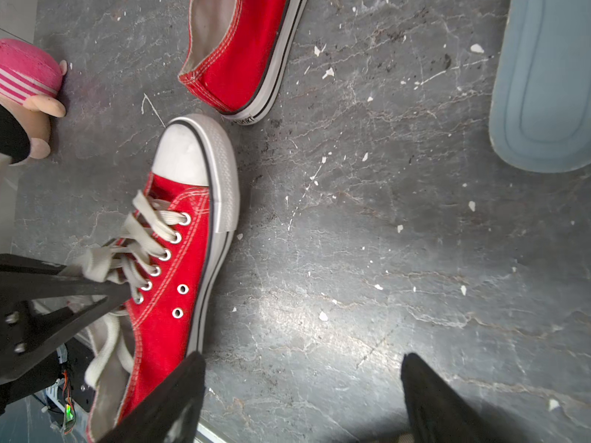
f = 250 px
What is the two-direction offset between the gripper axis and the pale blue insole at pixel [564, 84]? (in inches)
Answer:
Right: 6.5 in / up: 3.5 in.
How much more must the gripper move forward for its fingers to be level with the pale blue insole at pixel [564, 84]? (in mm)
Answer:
Roughly 119 mm.
